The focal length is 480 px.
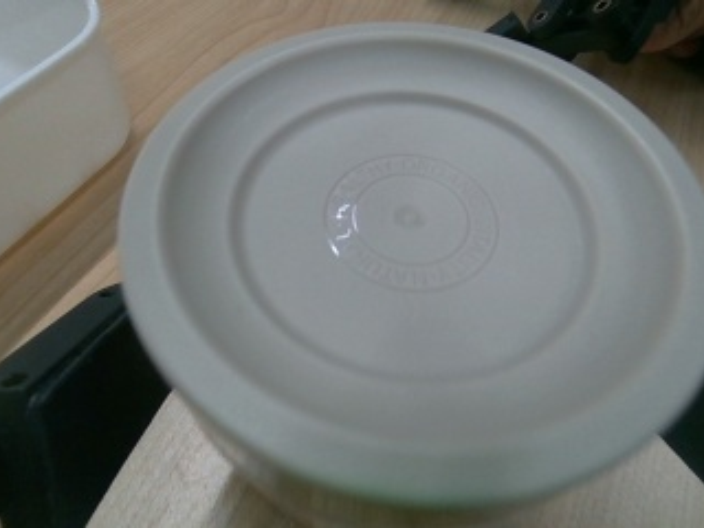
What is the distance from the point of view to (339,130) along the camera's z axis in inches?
2.97

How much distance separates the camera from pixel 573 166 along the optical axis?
72 mm

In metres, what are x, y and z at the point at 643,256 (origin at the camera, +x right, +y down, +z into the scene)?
(0.038, -0.001, 0.062)

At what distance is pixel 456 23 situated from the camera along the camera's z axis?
0.242 metres

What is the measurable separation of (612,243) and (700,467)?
39mm

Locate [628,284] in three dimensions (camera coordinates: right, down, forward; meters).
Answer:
(0.035, 0.003, 0.060)

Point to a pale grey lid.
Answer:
[414, 240]

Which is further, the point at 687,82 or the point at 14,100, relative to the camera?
the point at 687,82

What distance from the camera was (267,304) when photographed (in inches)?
2.36

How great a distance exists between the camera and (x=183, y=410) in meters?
0.134

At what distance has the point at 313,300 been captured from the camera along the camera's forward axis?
0.061m

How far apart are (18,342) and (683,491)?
0.192 meters

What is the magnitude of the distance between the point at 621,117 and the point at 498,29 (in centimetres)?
11.8

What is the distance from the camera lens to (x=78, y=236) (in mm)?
166

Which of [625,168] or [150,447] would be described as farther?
[150,447]

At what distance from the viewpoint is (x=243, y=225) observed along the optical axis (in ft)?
0.217

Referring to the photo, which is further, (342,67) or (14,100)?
(14,100)

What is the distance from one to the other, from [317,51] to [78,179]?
0.128 metres
